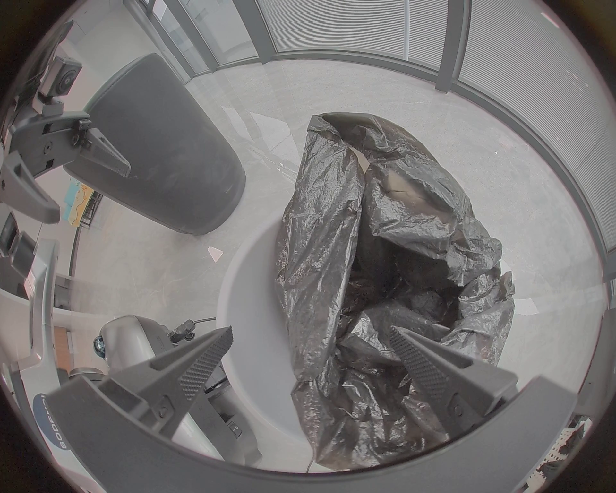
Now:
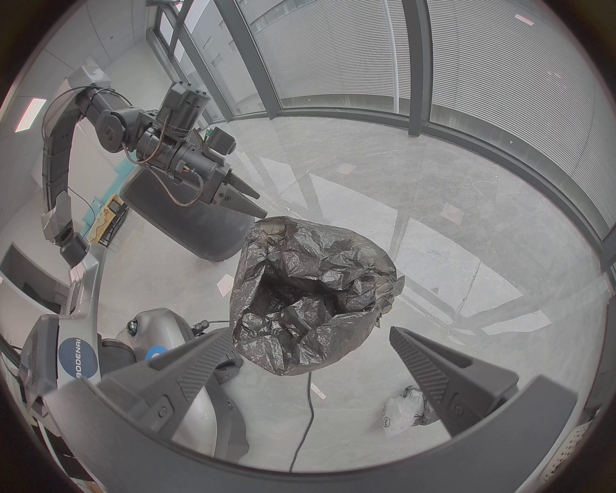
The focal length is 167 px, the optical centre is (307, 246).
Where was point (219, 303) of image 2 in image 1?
[205, 290]
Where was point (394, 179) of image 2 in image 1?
[427, 136]
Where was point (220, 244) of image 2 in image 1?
[200, 213]
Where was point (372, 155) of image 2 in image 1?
[395, 104]
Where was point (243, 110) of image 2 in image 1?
[230, 59]
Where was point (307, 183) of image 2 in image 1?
hidden
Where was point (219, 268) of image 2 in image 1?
[203, 243]
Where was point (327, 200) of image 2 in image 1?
hidden
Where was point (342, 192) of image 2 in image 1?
hidden
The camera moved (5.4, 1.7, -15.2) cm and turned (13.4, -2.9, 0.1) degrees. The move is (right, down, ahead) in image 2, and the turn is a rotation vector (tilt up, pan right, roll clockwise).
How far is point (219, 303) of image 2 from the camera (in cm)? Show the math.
Match in image 1: (205, 290)
Lens distortion: too large to triangulate
Depth ~ 55.4 cm
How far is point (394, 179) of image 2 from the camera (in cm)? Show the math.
Match in image 1: (427, 136)
Lens distortion: too large to triangulate
Depth ~ 61.2 cm
